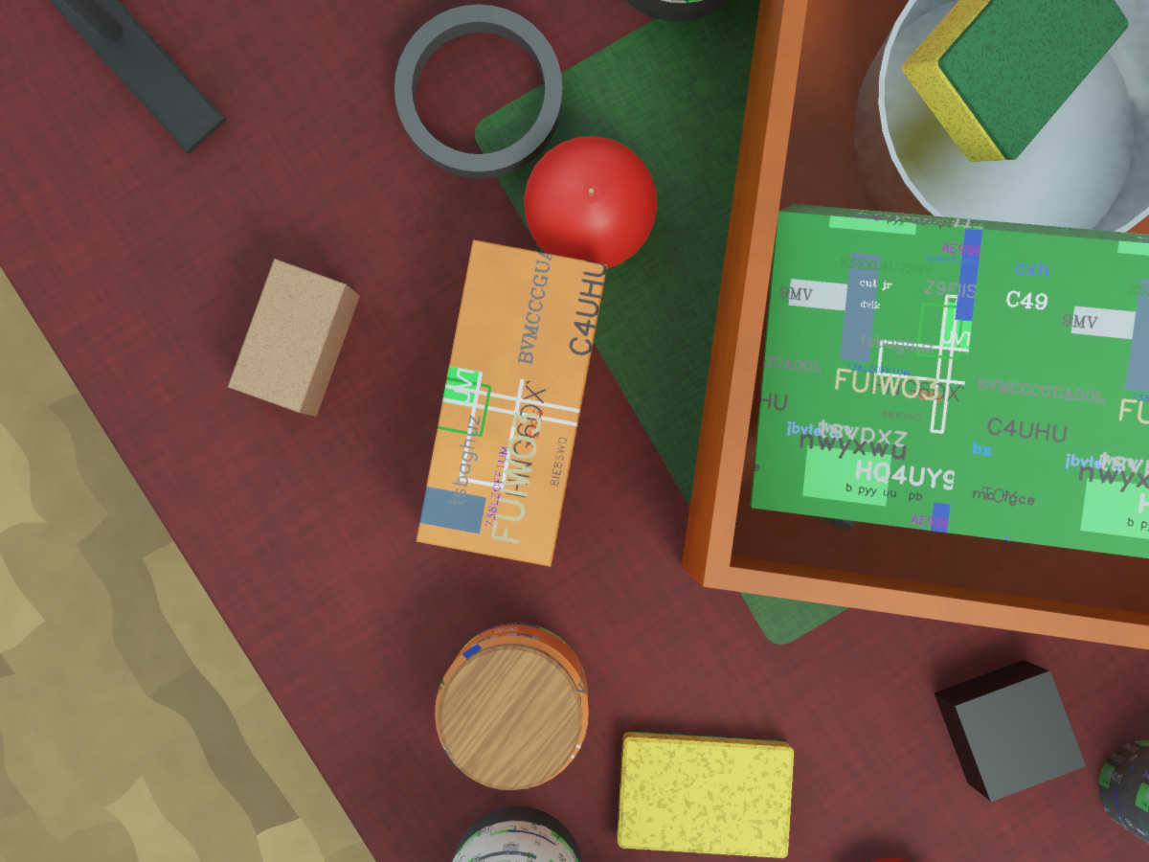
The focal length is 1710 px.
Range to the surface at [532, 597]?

about 99.2cm

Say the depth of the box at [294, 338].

about 93.3cm

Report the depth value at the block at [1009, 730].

about 93.5cm

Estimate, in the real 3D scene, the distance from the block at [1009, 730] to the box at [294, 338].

about 44.5cm

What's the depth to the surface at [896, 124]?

about 99.2cm

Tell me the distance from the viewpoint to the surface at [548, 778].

about 88.6cm

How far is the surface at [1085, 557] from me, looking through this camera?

about 99.0cm

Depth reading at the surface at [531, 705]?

about 88.5cm

